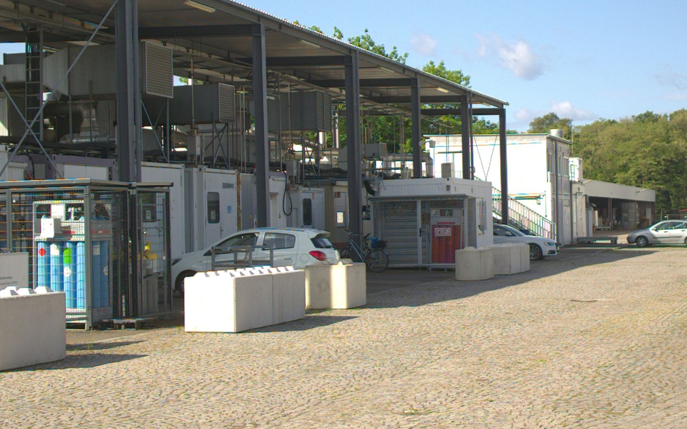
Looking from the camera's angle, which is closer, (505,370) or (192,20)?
(505,370)

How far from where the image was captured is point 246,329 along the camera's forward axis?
70.0ft

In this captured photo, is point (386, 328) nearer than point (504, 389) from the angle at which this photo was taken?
No

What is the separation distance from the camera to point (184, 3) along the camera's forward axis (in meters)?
35.8

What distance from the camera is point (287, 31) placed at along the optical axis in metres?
41.2

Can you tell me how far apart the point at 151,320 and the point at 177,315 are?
2.52 meters

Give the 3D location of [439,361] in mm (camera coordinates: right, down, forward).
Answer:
(1158, 1750, 17605)

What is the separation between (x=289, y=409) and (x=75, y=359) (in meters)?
5.11

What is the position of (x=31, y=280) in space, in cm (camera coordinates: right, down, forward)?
(-405, 86, 1912)

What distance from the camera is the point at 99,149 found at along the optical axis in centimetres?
3418

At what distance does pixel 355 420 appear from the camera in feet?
40.6

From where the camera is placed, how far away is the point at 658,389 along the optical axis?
1402cm

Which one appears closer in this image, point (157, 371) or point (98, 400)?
point (98, 400)

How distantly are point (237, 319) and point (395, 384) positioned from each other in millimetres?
6477

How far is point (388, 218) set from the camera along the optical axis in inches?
1784

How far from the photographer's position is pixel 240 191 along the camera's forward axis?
40313 mm

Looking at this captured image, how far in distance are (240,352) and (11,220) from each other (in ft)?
20.8

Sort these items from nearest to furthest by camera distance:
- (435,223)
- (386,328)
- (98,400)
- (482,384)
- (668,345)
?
(98,400), (482,384), (668,345), (386,328), (435,223)

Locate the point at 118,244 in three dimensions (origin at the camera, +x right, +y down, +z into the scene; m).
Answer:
(-3.49, 0.45, 22.75)

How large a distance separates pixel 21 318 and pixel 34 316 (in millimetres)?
323

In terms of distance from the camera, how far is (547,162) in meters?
74.3

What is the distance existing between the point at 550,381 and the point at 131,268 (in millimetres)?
9834

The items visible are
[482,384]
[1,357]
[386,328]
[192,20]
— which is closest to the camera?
[482,384]
